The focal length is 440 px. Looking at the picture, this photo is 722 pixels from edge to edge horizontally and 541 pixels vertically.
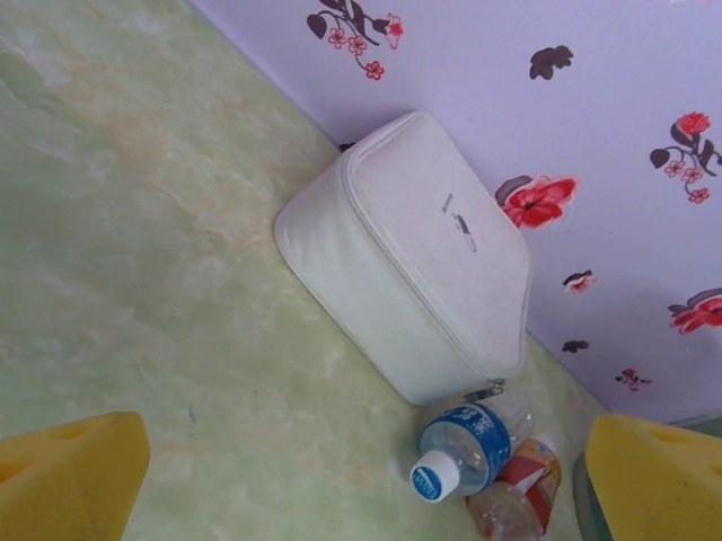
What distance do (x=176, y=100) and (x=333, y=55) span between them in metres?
0.193

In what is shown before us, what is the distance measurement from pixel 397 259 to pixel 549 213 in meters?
0.334

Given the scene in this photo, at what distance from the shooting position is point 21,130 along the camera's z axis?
0.256 m

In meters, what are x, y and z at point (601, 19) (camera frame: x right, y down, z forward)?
(0.231, -0.240, 0.421)

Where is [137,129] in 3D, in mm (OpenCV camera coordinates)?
(-161, -101, 316)

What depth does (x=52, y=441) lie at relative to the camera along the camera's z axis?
0.244 ft

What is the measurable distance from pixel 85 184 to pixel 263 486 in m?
0.213

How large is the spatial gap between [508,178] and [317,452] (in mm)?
399

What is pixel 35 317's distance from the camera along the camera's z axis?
21.9 centimetres

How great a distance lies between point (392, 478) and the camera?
339 millimetres

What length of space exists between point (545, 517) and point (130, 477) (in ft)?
1.223

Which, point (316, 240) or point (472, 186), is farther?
point (472, 186)

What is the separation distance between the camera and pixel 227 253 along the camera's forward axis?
0.325 meters

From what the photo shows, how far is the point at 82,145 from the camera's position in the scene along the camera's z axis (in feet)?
0.917

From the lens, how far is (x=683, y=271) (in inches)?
23.44

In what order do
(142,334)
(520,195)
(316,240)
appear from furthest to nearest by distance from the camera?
(520,195), (316,240), (142,334)

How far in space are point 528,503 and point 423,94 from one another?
1.354ft

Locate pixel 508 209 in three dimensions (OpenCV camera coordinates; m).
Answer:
(0.190, -0.079, 0.571)

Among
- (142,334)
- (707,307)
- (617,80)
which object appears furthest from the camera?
(707,307)

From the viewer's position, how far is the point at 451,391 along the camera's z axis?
0.366m

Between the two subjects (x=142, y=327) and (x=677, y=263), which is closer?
(x=142, y=327)

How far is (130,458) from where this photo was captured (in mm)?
90
